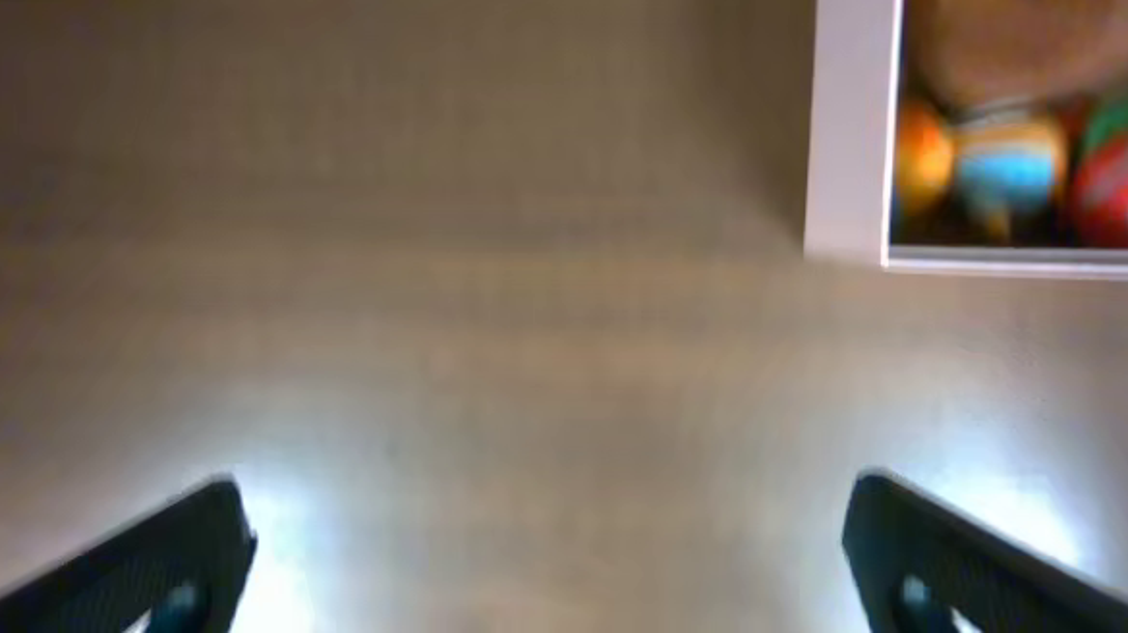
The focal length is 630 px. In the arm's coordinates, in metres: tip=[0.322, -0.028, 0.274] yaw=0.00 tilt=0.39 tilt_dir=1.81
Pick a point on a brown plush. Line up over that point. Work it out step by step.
Brown plush: pixel (1030, 6)
Where the gripper would land: (597, 306)
Gap right in the picture ≈ 0.189 m
Gap up in the picture ≈ 0.143 m
Picture right, in the arm's axes = (cos(yaw), sin(yaw)) = (cos(0.00), sin(0.00)) = (1.000, 0.000)
Picture up, in the arm's axes = (-sin(yaw), cos(yaw)) = (0.000, 1.000)
Move = gap right · picture right + gap up · picture up = 0.189 · (1.000, 0.000) + 0.143 · (0.000, 1.000) = (0.189, 0.143) m
New position = tip + move = (0.322, -0.028) + (0.189, 0.143) = (0.511, 0.115) m
Length of the move = √(0.189² + 0.143²) = 0.237 m
Lined up already (within 0.02 m)? 0.237 ≥ 0.02, so no
